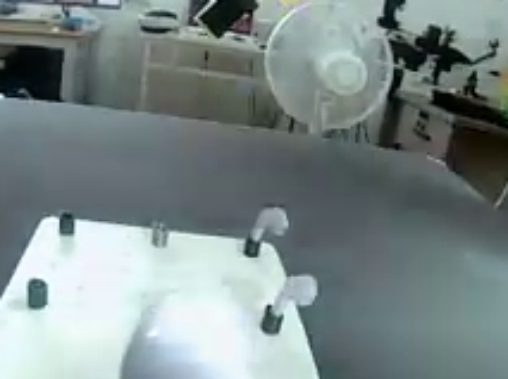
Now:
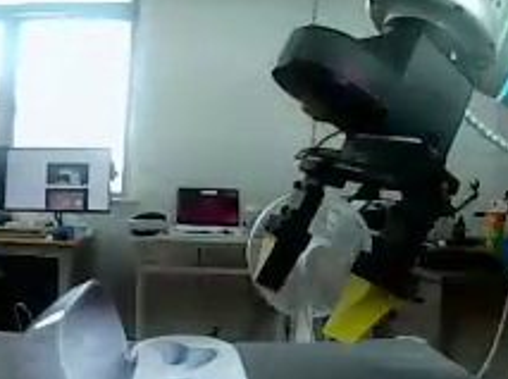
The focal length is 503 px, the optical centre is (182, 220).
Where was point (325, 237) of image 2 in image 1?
[347, 49]
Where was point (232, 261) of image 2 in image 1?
[240, 67]
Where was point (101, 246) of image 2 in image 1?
[108, 40]
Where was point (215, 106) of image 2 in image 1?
out of view
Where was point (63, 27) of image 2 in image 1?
out of view
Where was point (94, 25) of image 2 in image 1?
out of view
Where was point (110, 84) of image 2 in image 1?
out of view
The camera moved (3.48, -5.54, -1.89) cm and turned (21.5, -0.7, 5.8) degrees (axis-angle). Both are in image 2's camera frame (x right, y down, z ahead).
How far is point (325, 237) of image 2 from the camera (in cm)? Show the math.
In image 1: (347, 49)
Lens distortion: too large to triangulate
Estimated depth ≈ 118.6 cm
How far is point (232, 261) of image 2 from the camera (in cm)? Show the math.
In image 1: (240, 67)
Lens distortion: too large to triangulate
Estimated depth ≈ 243.7 cm
